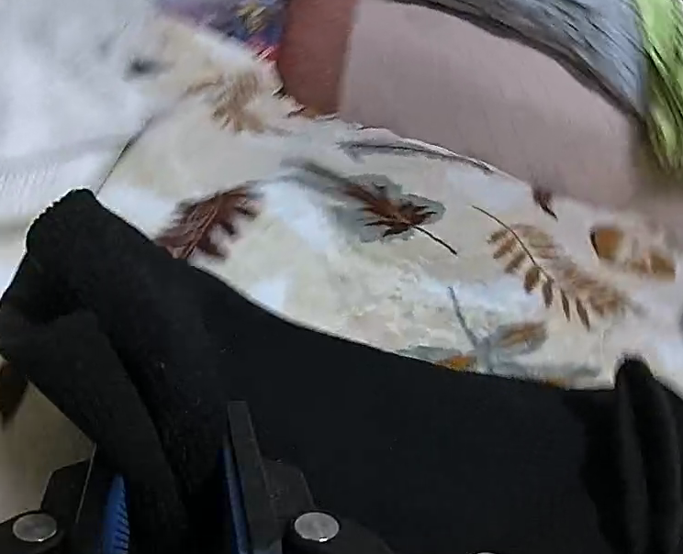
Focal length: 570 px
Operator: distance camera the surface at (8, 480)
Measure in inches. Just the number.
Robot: 5.9
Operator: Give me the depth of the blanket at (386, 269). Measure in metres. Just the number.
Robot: 0.350
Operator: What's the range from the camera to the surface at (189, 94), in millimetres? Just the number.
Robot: 522
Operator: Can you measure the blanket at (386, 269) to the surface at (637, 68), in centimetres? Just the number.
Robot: 55.6
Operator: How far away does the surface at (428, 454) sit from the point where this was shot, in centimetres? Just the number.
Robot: 19.5
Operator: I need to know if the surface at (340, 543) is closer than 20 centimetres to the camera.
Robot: Yep.
